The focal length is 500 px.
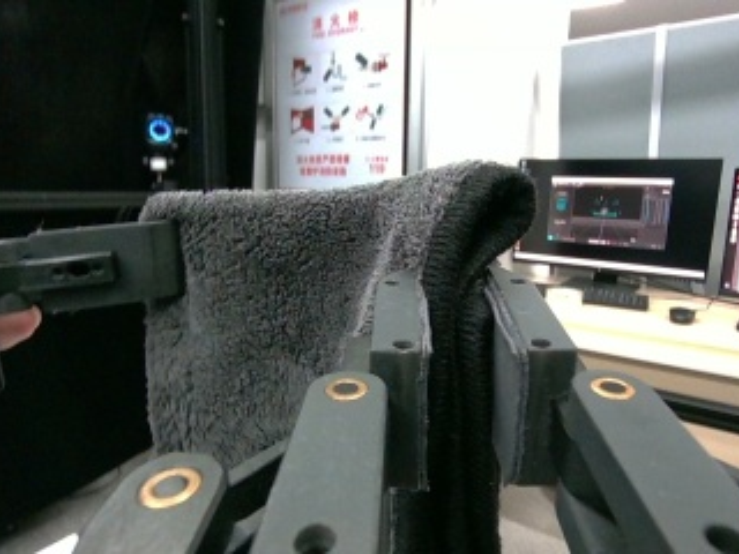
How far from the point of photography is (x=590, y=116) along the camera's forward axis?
68.66 inches

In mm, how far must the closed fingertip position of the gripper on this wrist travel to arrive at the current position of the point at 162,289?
101

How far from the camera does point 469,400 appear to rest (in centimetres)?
9.0

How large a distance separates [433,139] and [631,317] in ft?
2.419

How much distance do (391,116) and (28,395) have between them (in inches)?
50.20

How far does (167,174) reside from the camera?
155.2cm

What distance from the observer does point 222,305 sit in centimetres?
15.5

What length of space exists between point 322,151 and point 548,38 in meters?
0.989

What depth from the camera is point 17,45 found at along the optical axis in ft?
3.999

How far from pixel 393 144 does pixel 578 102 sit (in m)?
0.784

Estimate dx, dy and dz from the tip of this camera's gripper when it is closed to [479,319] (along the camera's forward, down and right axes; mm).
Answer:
(-20, 1, 3)

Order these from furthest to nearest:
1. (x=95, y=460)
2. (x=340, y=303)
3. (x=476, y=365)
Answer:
(x=95, y=460) > (x=340, y=303) > (x=476, y=365)

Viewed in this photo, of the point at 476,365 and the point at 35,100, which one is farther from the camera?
the point at 35,100

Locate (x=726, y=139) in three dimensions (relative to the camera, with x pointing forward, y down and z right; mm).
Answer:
(1492, -435, 1128)

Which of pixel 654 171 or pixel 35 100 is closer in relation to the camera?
pixel 35 100

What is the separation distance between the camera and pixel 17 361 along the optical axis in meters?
1.406

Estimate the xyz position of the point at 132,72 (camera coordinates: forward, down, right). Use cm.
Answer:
(143.9, -56.8, -65.2)

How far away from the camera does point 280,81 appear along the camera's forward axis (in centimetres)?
168.0

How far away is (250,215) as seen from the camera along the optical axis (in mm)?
153

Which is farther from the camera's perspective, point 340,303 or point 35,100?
point 35,100

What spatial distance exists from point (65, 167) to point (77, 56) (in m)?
0.281

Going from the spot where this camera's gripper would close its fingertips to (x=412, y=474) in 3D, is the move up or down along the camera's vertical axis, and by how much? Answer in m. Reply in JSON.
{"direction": "down", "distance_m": 0.024}

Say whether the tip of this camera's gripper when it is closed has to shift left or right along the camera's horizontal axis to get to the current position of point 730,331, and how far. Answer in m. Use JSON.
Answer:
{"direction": "right", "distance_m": 0.870}

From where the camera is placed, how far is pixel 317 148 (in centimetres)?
164.1

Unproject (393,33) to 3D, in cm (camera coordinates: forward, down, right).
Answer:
(141.3, -69.0, 7.1)

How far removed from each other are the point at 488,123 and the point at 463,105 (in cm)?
15.6

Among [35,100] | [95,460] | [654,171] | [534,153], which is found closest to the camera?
[35,100]
